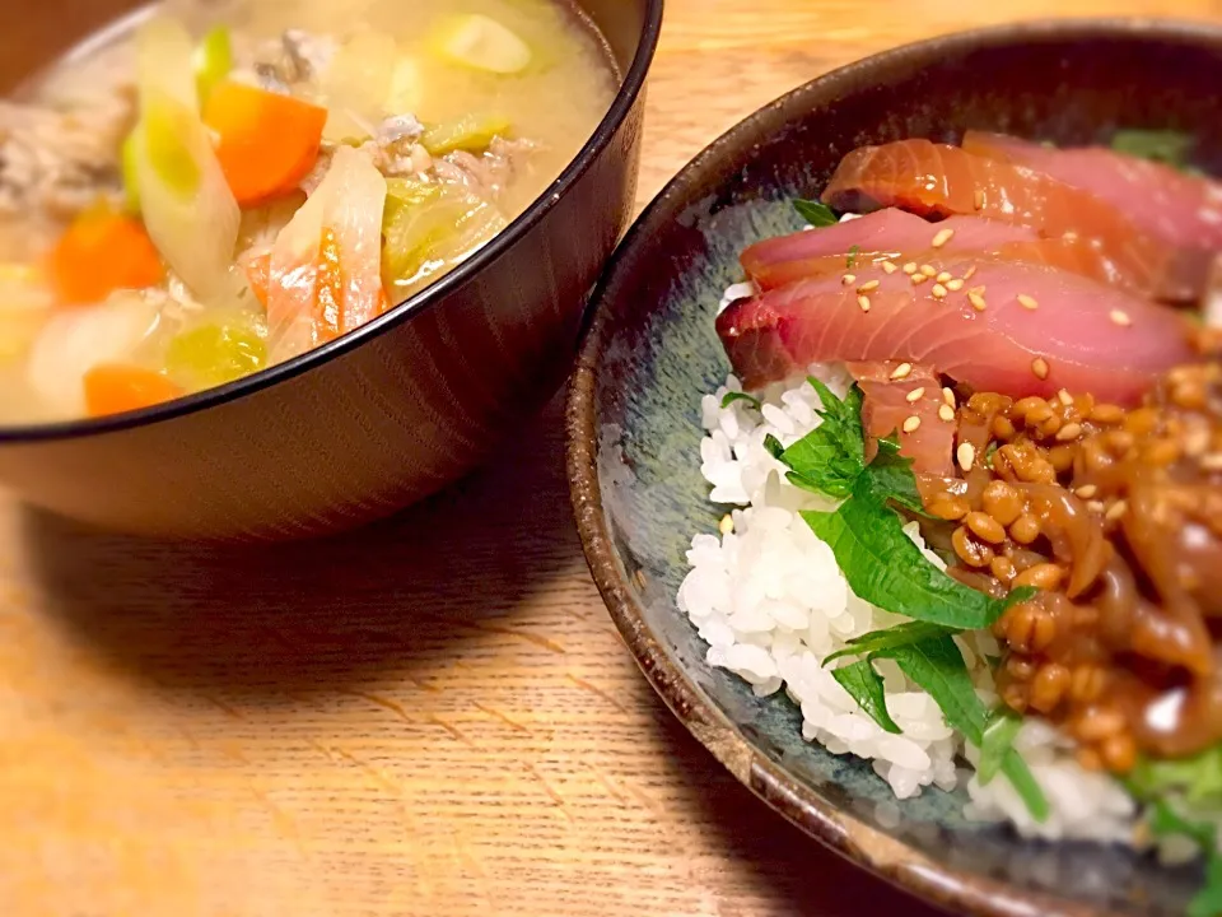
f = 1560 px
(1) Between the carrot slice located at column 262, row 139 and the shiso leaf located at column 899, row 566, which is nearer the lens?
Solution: The shiso leaf
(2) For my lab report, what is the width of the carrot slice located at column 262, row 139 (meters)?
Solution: 0.018 meters
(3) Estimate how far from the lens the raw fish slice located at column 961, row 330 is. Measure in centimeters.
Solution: 22.8 centimeters
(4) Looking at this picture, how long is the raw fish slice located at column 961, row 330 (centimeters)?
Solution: 6.8 centimeters
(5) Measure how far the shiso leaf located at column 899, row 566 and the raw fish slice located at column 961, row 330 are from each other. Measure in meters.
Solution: 0.037 meters
